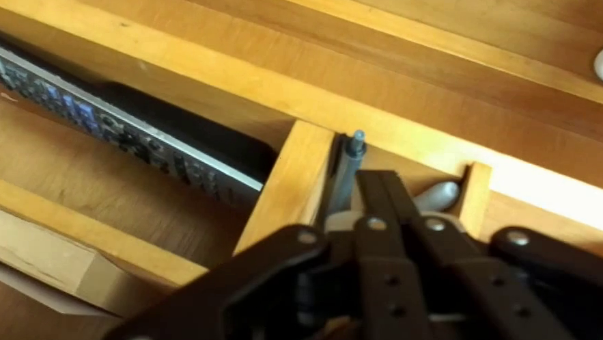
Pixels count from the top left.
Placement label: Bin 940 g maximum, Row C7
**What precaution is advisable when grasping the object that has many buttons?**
Grip its sides; avoid pressing buttons.

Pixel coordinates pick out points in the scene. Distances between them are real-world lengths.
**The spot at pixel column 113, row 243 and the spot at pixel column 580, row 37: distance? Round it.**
12 in

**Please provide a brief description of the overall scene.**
The photo shows wooden furniture with compartments separated by wooden dividers. A dark remote control with many buttons lies in the compartment on the left, while a dark, pen-like object and a grey, rounded object are in the compartment beside it. A black gripper covers part of the view at the bottom.

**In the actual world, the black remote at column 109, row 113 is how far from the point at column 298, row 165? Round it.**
4 in

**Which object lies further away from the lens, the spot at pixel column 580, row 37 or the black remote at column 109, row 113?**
the spot at pixel column 580, row 37

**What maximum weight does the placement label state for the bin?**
940 g

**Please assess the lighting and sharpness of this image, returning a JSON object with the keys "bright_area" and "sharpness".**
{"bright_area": "wooden edge on the right side", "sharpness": "somewhat soft"}

